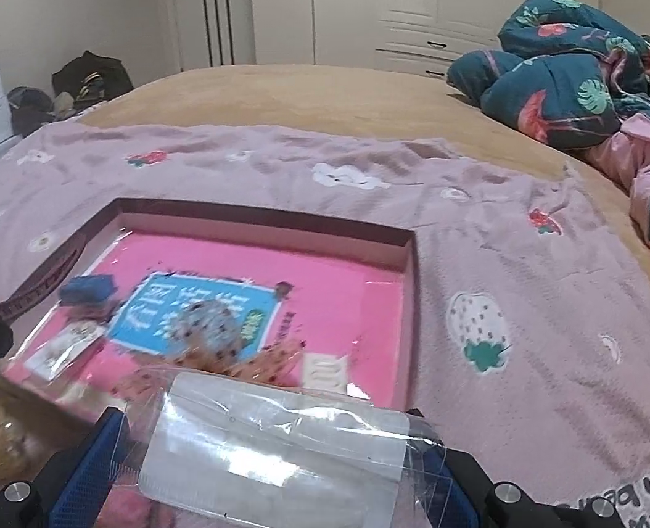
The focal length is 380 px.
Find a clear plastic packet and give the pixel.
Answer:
[279, 458]

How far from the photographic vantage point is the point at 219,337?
224 millimetres

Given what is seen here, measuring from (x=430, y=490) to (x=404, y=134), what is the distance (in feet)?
2.286

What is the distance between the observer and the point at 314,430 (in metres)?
0.092

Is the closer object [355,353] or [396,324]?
[355,353]

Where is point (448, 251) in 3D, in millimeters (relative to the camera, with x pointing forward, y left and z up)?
(351, -118, 14)

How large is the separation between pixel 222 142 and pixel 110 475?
1.739 feet

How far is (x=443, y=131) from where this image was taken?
0.757 meters

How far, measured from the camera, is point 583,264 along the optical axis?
0.361 metres

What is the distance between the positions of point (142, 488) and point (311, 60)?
2.638m

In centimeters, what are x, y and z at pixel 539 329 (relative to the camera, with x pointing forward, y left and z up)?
(27.0, -17.7, -4.6)

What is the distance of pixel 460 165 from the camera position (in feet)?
1.718

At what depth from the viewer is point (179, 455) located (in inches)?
3.40

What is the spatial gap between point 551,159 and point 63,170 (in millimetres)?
957

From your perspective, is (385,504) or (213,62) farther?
(213,62)

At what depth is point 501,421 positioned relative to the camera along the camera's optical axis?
21.0 cm

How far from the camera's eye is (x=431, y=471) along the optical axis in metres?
0.085

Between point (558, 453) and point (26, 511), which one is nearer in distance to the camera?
point (26, 511)
